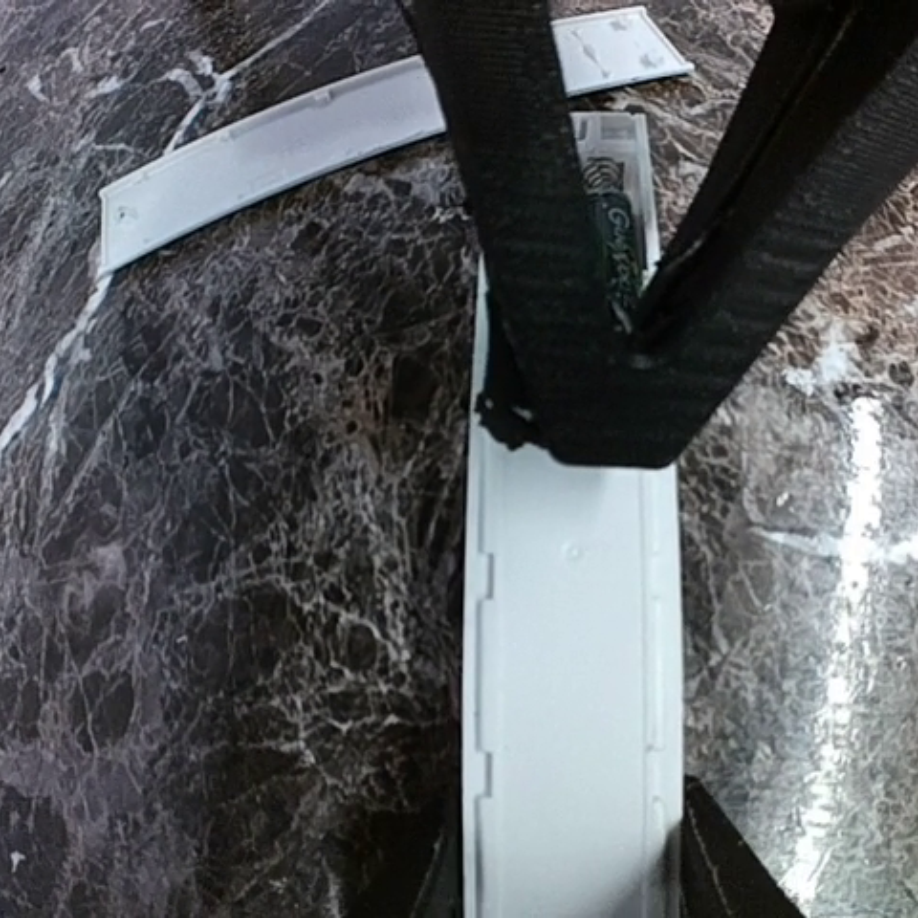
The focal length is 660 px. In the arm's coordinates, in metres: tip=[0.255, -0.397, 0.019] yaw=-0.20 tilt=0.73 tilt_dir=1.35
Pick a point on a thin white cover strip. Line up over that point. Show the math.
Thin white cover strip: at (572, 565)
Spot straight below the gripper: (569, 809)
Offset right in the picture ~ 0.001 m
Offset up in the picture ~ 0.037 m
Picture right, in the arm's axes = (cos(yaw), sin(yaw)) = (cos(-0.20), sin(-0.20)) = (0.980, -0.199)
Picture up, in the arm's axes = (-sin(yaw), cos(yaw)) = (0.199, 0.980)
Move = offset right * picture right + offset up * picture up = 0.001 * (0.980, -0.199) + 0.037 * (0.199, 0.980) = (0.008, 0.036) m
New position = tip + move = (0.255, -0.397) + (0.008, 0.036) = (0.263, -0.361) m
Length of the move = sqrt(0.008**2 + 0.036**2) = 0.037 m
Already lined up (within 0.02 m)? 0.037 >= 0.02, so no
